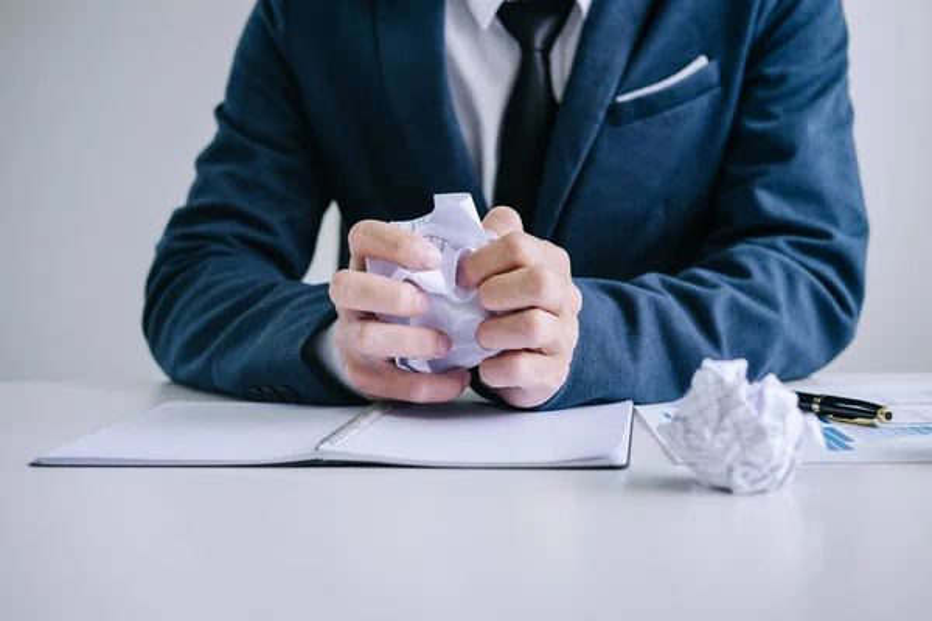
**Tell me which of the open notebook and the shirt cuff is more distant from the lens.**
The shirt cuff.

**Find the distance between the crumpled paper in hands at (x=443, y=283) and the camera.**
0.850 metres.

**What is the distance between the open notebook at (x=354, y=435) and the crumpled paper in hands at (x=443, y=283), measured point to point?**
0.095 metres.

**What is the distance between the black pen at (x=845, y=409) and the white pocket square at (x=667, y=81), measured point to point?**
0.365 metres.

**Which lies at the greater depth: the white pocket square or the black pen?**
The white pocket square.

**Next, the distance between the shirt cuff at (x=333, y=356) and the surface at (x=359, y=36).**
0.333 metres.

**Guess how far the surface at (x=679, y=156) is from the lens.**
1.165 metres.

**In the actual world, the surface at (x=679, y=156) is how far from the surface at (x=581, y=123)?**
0.084 metres.

